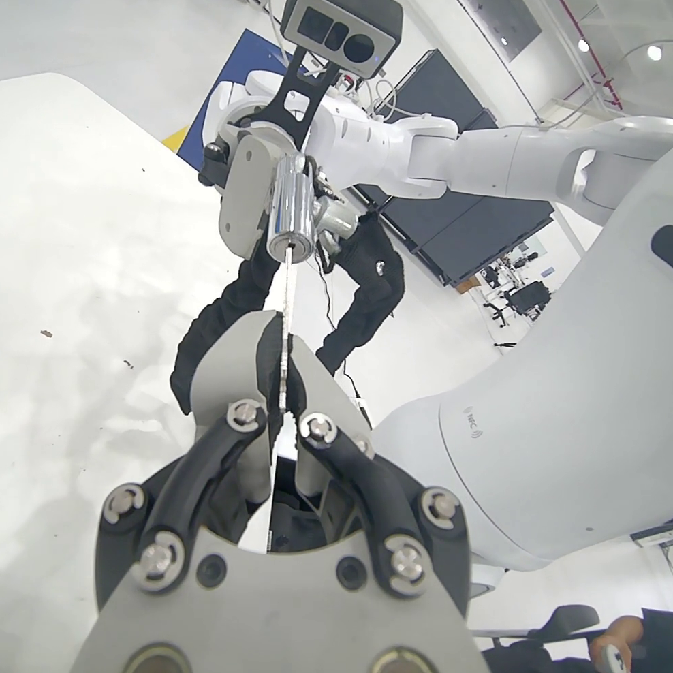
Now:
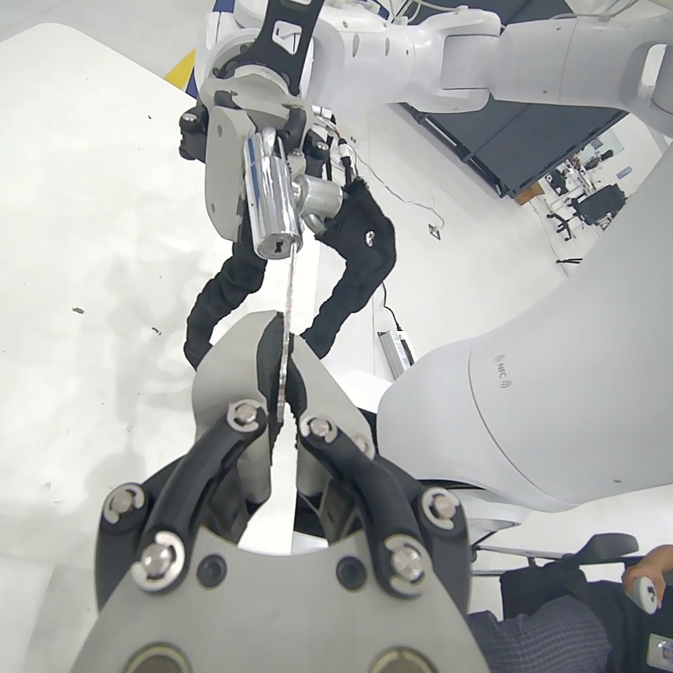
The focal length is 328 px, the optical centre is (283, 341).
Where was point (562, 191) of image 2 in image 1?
[496, 284]
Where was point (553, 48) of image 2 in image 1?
[501, 151]
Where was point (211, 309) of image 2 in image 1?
[206, 332]
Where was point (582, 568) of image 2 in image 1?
[546, 647]
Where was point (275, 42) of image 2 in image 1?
[285, 108]
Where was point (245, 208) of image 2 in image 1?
[267, 220]
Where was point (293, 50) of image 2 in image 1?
[300, 117]
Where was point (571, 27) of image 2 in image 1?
[517, 135]
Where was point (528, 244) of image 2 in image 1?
[469, 327]
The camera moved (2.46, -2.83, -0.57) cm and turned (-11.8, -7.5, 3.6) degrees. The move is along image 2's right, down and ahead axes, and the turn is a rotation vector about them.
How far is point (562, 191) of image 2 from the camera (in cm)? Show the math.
Match in image 1: (496, 284)
Lens distortion: too large to triangulate
Depth ≈ 433.2 cm
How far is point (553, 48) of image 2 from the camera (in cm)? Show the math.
Match in image 1: (501, 151)
Lens distortion: too large to triangulate
Depth ≈ 32.6 cm
